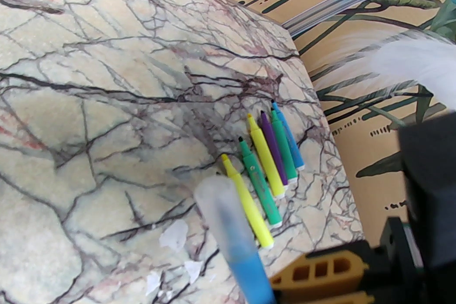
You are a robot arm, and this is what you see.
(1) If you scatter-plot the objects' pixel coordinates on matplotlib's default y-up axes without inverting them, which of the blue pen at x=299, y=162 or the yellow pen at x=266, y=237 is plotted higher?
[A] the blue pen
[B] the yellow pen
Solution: B
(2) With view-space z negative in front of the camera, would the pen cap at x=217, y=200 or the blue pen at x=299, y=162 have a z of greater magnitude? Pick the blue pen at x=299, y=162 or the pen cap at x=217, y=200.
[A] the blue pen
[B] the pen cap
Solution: A
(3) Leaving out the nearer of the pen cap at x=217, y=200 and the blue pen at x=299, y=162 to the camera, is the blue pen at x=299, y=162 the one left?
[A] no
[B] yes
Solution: B
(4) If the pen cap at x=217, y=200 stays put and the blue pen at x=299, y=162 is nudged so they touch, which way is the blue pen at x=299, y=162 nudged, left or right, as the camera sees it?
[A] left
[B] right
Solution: A
